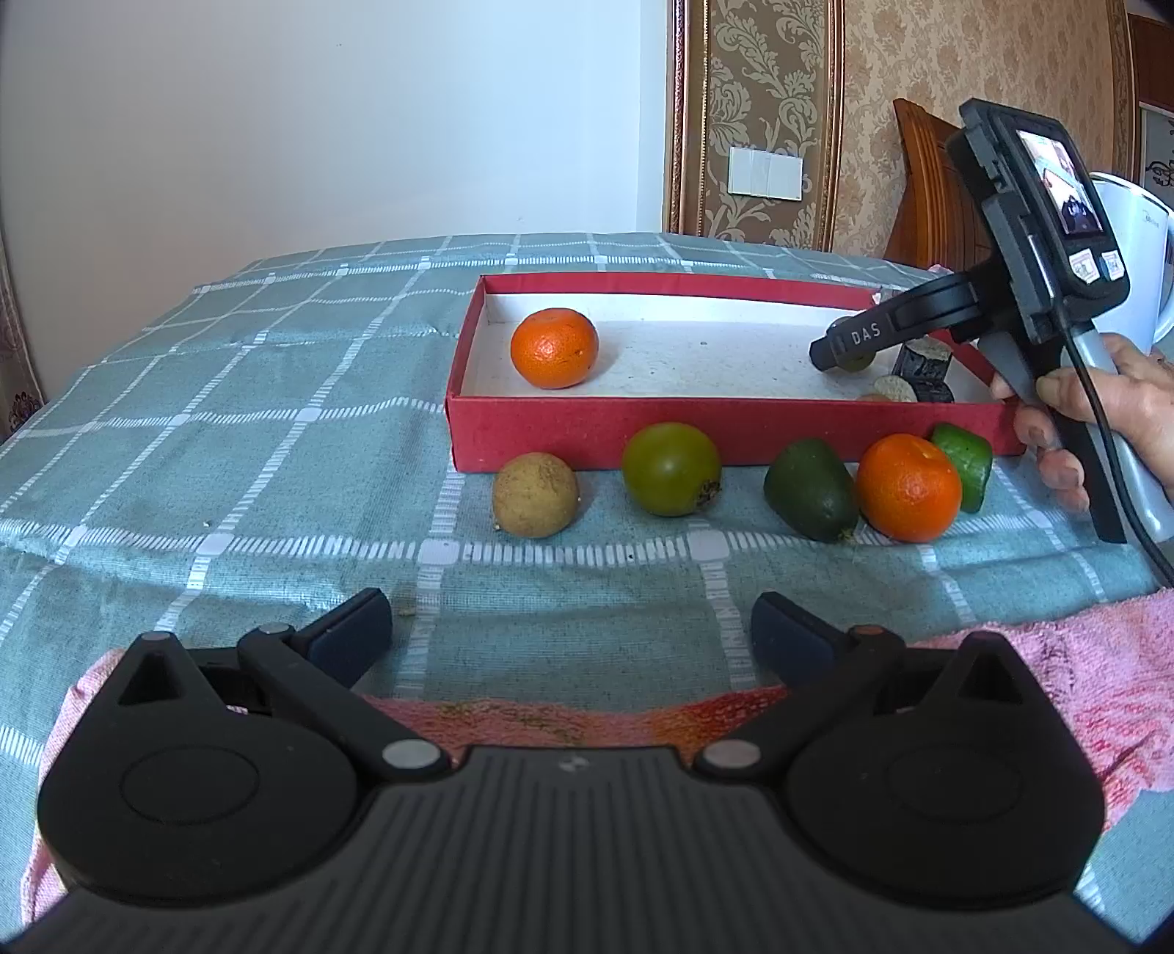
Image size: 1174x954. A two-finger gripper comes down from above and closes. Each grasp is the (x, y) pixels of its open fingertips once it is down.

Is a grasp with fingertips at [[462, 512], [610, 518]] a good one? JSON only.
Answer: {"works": true}

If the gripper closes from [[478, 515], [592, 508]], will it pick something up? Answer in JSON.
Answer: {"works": true}

